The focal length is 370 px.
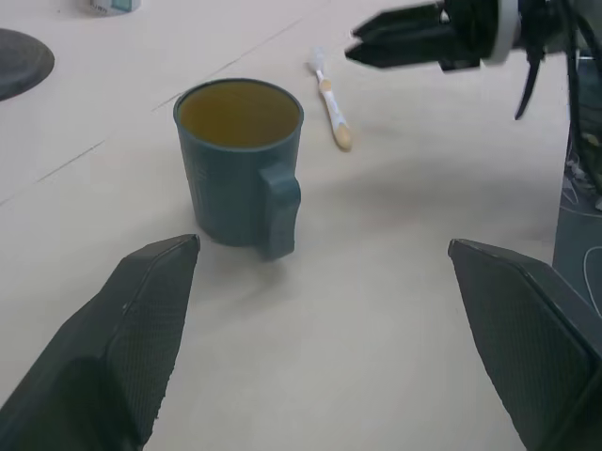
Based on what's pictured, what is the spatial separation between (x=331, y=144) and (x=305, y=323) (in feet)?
0.63

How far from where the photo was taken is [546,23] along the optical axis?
0.772 feet

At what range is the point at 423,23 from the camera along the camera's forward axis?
0.26 m

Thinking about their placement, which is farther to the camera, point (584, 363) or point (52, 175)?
point (52, 175)

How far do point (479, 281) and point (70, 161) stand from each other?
35.1cm

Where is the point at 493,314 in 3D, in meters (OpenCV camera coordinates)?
(0.042, 0.019, 0.081)

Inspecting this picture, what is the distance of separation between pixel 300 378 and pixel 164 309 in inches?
6.80

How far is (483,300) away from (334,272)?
19.2 cm

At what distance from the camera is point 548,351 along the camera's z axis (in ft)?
0.21

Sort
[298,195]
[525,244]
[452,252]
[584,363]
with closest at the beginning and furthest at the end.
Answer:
1. [584,363]
2. [452,252]
3. [298,195]
4. [525,244]

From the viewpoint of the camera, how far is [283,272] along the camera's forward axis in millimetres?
272

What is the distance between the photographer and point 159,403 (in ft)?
0.24

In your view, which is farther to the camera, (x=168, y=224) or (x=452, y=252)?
(x=168, y=224)

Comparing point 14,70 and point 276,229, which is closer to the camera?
point 276,229

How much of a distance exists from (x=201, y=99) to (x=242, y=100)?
2.7 cm

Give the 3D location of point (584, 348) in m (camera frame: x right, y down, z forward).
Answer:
(0.045, 0.019, 0.057)

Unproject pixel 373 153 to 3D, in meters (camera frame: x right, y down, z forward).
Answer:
(0.072, -0.073, 0.363)

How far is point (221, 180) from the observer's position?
0.742 feet

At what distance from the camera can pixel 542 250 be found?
0.31 m

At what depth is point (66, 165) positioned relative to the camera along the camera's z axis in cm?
32.1

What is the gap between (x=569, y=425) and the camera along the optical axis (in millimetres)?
60

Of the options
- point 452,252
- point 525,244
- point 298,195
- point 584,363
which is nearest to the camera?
point 584,363

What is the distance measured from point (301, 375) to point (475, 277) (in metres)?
0.17
